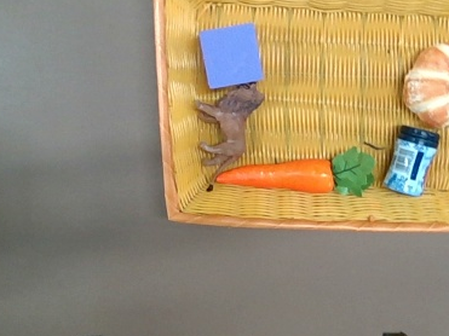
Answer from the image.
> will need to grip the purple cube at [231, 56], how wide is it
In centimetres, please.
Roughly 6.2 centimetres.
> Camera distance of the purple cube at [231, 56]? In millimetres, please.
Roughly 497 millimetres.
